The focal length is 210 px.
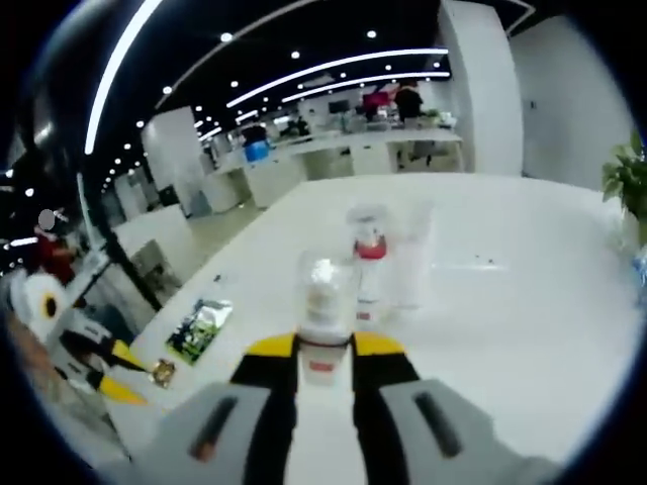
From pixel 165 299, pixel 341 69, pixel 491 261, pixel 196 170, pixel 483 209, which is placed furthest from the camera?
pixel 341 69

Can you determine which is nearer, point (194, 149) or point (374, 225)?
point (374, 225)

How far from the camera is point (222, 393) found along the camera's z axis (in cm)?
4.9

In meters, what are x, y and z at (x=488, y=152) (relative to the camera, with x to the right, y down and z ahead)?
(1.849, -0.991, 1.695)

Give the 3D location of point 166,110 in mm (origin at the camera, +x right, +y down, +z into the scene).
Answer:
(-3590, -2938, 3097)

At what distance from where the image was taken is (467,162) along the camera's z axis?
2084 millimetres

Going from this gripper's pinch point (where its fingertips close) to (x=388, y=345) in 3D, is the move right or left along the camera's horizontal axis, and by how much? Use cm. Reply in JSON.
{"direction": "right", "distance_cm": 1.9}

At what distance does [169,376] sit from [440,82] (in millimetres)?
6498

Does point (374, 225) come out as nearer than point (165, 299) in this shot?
Yes

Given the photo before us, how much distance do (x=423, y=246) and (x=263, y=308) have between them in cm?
29.0

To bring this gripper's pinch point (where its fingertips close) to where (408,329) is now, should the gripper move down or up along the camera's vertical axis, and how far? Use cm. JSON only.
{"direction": "down", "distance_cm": 7.0}

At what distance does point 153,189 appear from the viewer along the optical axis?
3.613 m

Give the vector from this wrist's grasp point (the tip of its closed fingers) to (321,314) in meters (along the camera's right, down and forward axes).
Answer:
(-0.012, -0.023, -0.041)

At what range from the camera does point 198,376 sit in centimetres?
24.4

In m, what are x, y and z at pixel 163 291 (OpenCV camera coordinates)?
(-1.615, 0.518, 1.624)

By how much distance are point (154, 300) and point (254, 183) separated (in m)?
2.450

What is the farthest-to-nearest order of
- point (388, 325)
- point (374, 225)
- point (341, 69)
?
point (341, 69)
point (388, 325)
point (374, 225)

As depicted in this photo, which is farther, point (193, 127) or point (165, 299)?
point (193, 127)

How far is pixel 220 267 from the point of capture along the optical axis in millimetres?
517

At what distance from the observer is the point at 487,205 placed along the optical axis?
47.2 centimetres

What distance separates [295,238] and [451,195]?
1.618 ft

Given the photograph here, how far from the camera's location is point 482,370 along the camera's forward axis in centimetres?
16.7

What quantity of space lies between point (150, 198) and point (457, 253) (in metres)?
5.444

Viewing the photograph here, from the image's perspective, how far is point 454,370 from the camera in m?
0.186

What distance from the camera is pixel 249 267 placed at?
489 millimetres

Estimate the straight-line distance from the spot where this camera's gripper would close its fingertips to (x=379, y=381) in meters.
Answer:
0.068

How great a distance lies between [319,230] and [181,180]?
14.333ft
